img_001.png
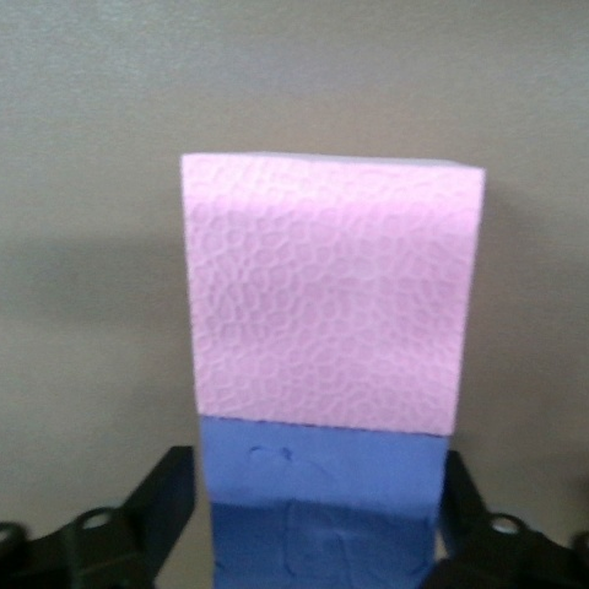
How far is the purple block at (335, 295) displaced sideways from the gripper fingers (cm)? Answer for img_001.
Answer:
right by 0.8 centimetres
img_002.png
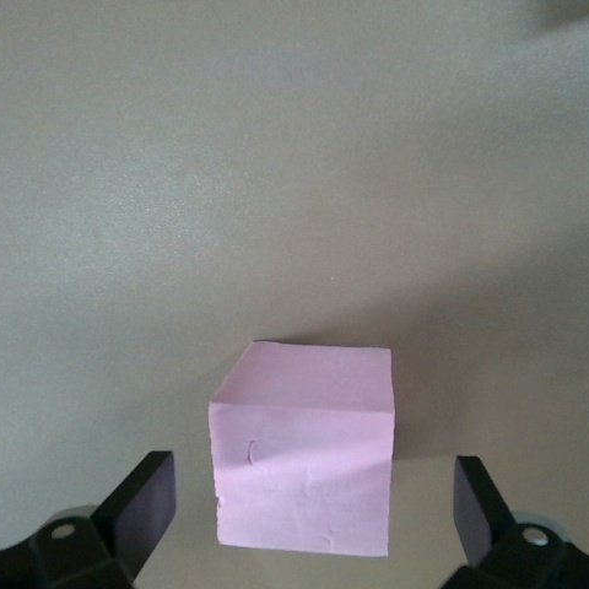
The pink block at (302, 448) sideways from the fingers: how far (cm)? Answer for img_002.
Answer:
left by 0.4 centimetres
